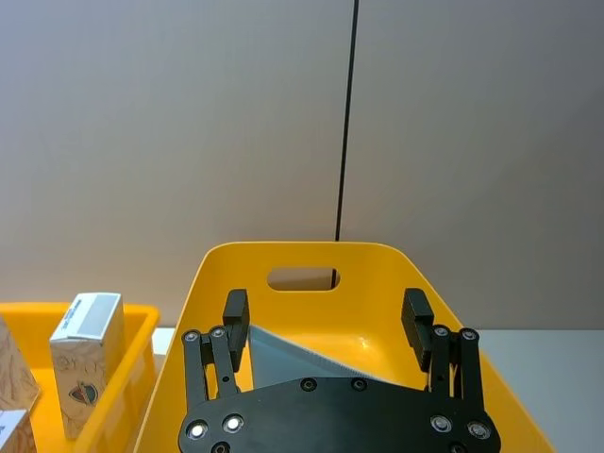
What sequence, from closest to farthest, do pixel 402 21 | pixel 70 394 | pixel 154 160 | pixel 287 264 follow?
pixel 70 394, pixel 402 21, pixel 154 160, pixel 287 264

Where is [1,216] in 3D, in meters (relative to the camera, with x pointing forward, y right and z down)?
(0.381, -0.314, -0.011)

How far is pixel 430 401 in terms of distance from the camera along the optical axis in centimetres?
11.5

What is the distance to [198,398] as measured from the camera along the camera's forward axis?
122 mm

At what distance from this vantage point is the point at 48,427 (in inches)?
11.88

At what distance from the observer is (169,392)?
216mm

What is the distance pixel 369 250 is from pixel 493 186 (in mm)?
145

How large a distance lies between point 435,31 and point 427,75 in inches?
1.48

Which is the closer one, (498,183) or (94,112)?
(94,112)

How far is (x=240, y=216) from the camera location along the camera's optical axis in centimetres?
39.1

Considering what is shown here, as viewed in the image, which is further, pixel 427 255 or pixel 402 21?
pixel 427 255

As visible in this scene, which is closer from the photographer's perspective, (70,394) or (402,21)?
(70,394)

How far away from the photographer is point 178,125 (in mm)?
354

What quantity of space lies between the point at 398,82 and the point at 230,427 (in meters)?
0.33

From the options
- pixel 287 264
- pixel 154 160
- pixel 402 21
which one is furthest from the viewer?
pixel 287 264

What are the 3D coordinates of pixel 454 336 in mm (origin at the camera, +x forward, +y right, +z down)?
(145, 59, 43)

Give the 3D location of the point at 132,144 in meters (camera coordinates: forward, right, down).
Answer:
(0.359, -0.166, -0.080)

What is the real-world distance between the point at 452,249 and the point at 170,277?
0.32 meters

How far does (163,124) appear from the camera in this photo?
353 millimetres

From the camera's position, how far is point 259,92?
34.6 cm

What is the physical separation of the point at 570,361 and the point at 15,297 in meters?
0.63

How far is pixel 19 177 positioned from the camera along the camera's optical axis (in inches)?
14.43

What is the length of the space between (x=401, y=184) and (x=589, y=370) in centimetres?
29.1
